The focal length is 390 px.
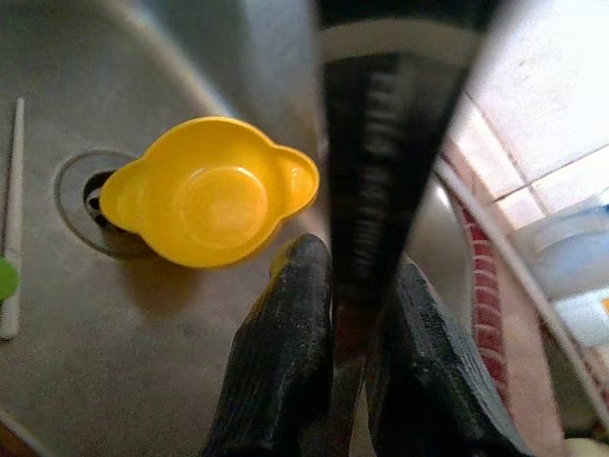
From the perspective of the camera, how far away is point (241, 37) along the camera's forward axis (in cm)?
31.7

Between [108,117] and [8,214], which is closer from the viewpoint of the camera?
[8,214]

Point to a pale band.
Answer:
(400,37)

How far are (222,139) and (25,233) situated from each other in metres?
0.131

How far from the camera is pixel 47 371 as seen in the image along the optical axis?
0.675 ft

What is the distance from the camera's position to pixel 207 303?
0.284 meters

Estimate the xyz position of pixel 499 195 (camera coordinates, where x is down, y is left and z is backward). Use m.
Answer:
(-0.031, -0.209, -0.408)

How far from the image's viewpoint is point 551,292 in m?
0.335

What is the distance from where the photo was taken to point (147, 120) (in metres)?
0.313

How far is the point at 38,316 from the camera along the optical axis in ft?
0.705

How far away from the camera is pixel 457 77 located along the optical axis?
0.155 ft

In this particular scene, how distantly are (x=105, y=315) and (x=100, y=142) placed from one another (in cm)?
12.6

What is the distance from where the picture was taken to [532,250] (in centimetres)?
32.1

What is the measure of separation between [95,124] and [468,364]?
0.300 meters

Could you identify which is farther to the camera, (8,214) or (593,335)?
(593,335)

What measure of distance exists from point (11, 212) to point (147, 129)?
0.120 m

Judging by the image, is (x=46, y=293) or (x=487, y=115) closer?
(x=46, y=293)

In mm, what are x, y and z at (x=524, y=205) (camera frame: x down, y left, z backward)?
(-20, -235, -404)
